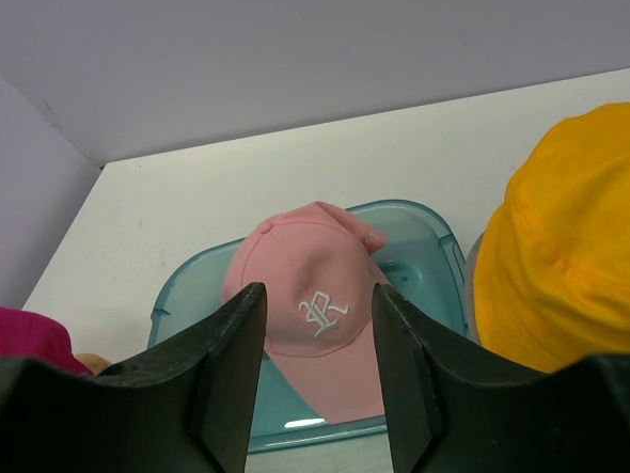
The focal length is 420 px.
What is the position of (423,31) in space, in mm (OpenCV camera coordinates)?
(155, -293, 591)

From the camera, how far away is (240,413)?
10.6cm

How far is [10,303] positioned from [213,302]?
49.8 centimetres

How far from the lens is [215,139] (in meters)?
0.843

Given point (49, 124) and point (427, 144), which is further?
point (49, 124)

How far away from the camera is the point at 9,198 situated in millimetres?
793

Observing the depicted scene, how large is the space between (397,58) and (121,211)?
578mm

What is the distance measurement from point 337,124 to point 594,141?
0.523 m

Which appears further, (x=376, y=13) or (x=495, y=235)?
(x=376, y=13)

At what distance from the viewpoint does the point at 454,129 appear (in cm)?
62.9

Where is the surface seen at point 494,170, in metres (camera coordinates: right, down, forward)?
(0.242, -0.089, 0.559)

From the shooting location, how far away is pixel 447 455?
0.065 m

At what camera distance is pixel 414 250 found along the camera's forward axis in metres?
0.477

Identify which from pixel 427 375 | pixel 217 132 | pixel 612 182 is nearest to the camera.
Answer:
pixel 427 375

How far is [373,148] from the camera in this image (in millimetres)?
667

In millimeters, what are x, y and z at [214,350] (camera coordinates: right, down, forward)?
(-20, 23, 85)

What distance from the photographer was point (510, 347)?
294 millimetres

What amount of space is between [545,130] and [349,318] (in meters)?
0.388

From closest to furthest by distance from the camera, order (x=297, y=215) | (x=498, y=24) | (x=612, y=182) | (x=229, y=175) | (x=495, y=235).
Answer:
1. (x=612, y=182)
2. (x=495, y=235)
3. (x=297, y=215)
4. (x=498, y=24)
5. (x=229, y=175)

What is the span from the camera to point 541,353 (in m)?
0.269

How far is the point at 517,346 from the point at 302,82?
55.3 centimetres

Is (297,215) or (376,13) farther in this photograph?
(376,13)

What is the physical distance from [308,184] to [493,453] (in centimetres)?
62.9
